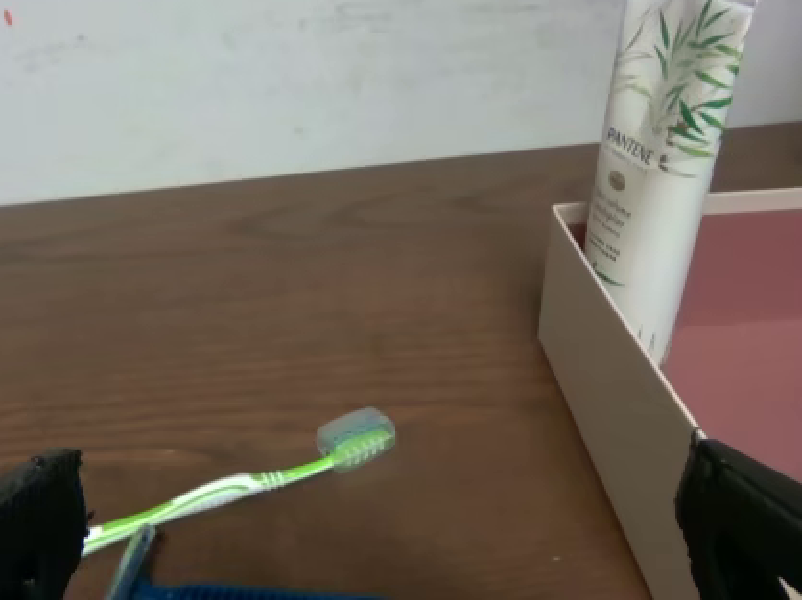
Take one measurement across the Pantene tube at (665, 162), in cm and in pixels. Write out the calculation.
Physical size ≈ 4.8 cm
Edges: (601, 147), (711, 174)
Size in the image = √((711 - 601)² + (174 - 147)²) = 113 px
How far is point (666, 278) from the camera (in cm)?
28.9
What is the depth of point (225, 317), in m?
0.424
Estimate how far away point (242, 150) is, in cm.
60.4
